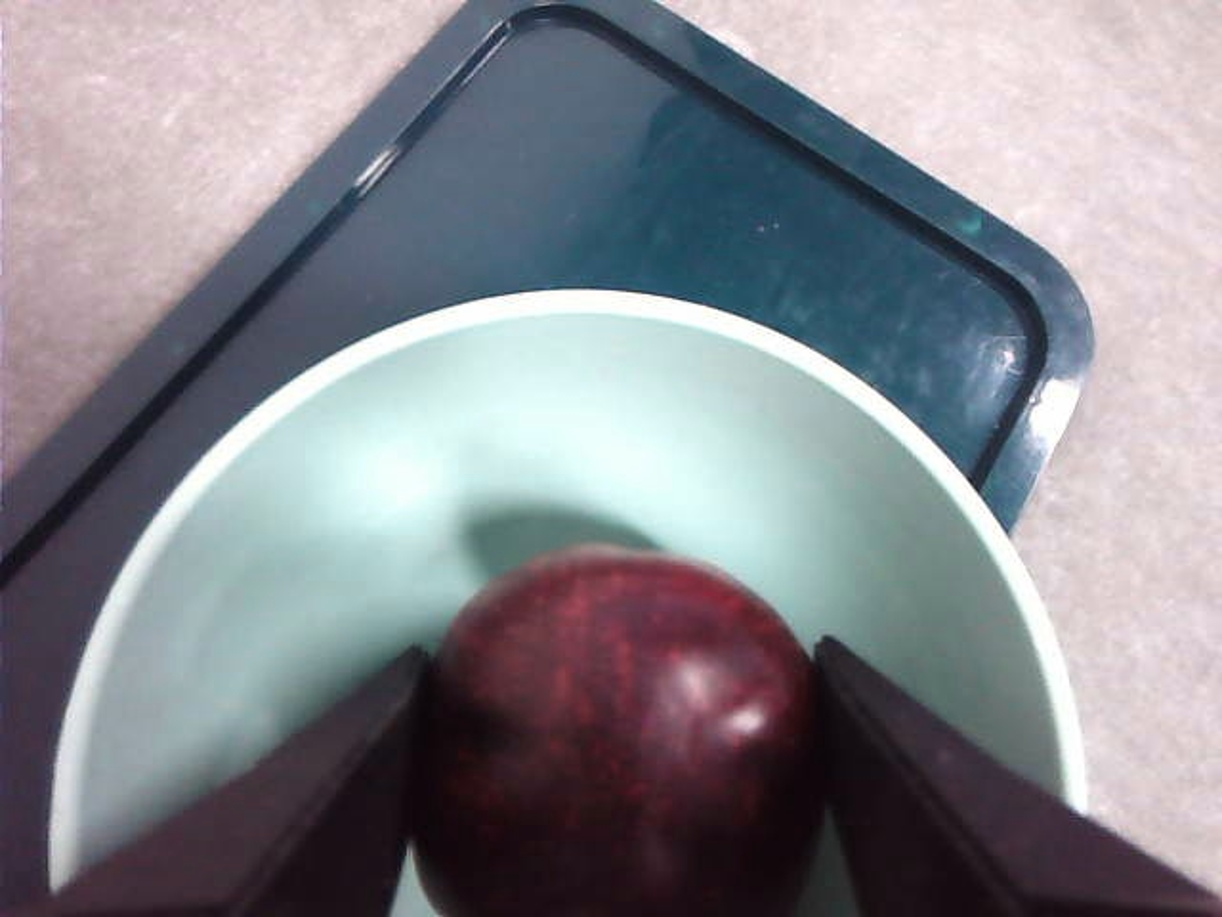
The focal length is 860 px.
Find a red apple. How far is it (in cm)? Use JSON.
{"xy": [617, 749], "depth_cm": 9.4}
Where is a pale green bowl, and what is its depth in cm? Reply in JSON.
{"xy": [485, 434], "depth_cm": 14.5}
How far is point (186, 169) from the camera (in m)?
0.183
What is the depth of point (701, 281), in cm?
18.9
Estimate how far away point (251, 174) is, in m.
0.184
